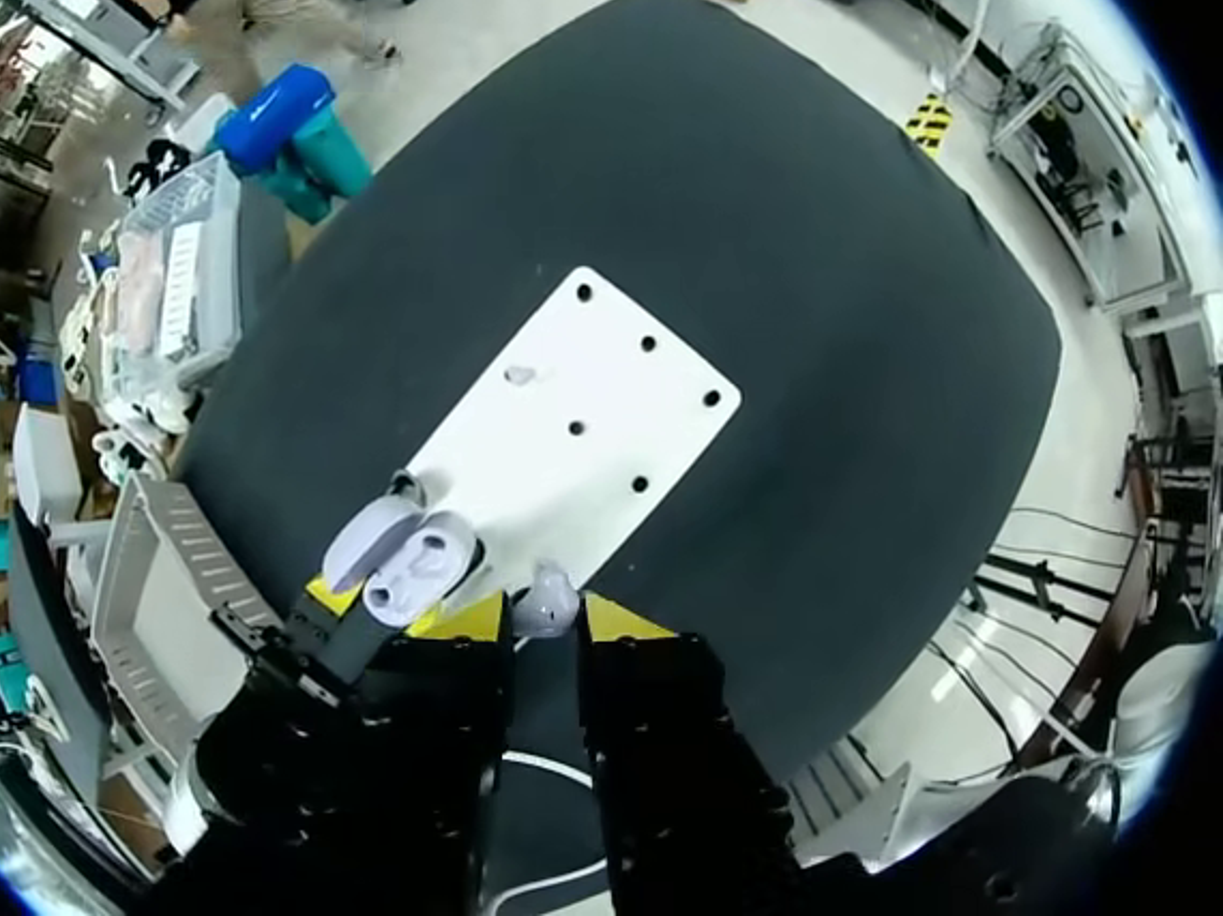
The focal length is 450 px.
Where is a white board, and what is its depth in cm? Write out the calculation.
Position in the image: (595, 410)
Endpoints: (468, 391), (632, 533)
Apparent size = √((632 − 468)² + (533 − 391)²) = 217 px
Physical size ≈ 16.0 cm
Depth = focal length × physical size / apparent size = 450 × 16.0 / 217 = 33.2 cm
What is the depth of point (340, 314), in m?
0.368
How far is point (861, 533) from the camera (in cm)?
29.7
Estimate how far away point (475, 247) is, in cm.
35.3
